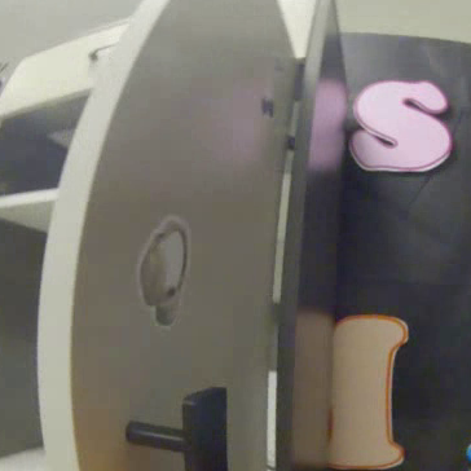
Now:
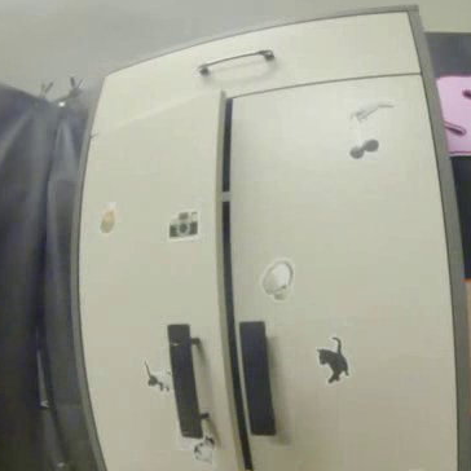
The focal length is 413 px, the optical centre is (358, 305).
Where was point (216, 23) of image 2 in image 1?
hidden
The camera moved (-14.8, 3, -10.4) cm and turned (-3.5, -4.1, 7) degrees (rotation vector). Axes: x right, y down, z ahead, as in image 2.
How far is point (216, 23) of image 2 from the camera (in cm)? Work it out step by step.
Same point in image 1: hidden, so can't triangulate
Depth ≈ 170.1 cm
